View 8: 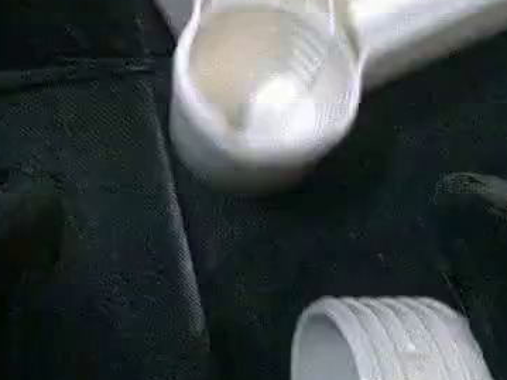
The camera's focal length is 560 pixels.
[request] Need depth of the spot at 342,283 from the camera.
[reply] 196 millimetres
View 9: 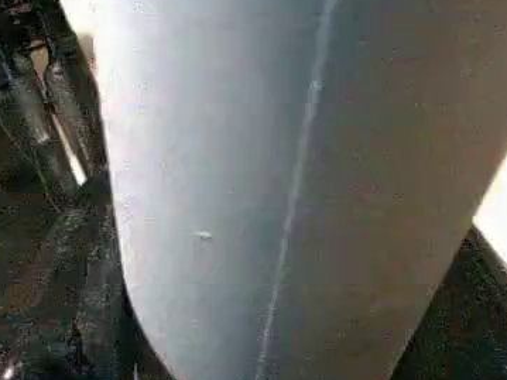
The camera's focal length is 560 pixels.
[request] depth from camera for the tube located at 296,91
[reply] 44 millimetres
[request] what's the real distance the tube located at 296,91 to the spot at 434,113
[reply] 12 millimetres
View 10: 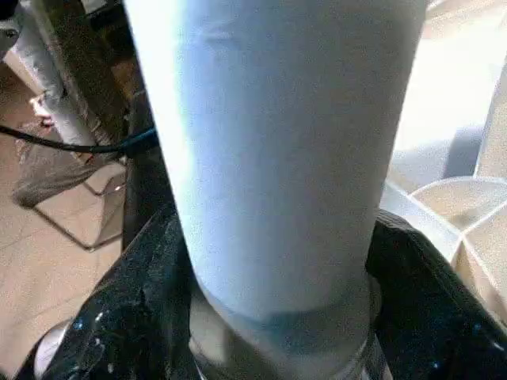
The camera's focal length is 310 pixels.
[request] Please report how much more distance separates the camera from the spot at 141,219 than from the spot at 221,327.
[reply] 225 millimetres
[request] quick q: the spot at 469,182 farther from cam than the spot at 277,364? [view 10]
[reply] yes
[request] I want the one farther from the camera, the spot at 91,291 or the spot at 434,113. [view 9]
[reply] the spot at 91,291
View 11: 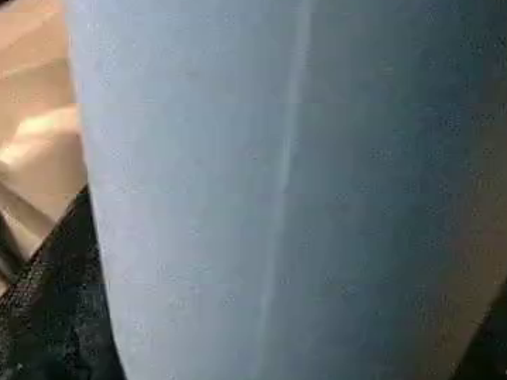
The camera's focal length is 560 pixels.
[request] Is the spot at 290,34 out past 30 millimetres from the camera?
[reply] yes
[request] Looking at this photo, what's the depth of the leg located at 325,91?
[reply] 43 millimetres
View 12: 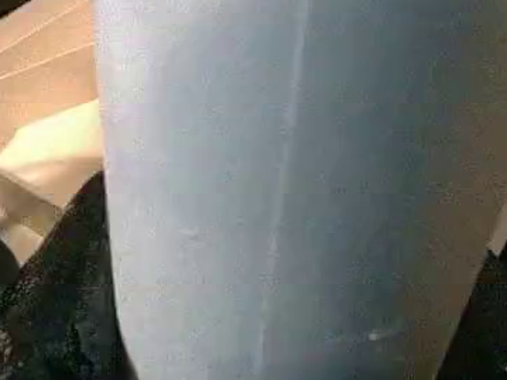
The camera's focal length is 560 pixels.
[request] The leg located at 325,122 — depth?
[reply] 47 millimetres
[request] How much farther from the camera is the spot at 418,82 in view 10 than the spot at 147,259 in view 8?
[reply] 112 millimetres
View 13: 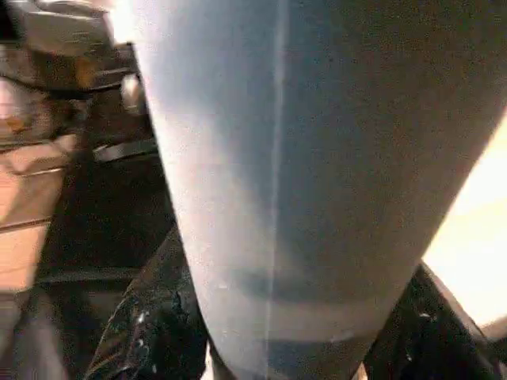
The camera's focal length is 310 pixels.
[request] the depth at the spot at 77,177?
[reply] 268 millimetres
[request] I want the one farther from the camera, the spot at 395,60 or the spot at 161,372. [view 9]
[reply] the spot at 161,372
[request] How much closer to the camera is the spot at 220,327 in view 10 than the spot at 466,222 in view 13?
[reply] 126 millimetres
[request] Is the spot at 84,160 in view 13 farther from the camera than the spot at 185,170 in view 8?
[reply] yes
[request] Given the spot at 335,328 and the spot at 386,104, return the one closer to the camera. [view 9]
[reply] the spot at 386,104
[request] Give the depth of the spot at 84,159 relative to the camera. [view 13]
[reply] 287 millimetres
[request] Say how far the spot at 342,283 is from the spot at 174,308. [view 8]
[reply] 58 millimetres
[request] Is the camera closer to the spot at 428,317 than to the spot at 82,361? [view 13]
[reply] yes
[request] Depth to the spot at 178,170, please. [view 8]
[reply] 195 millimetres
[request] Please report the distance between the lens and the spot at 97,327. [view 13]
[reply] 168 millimetres
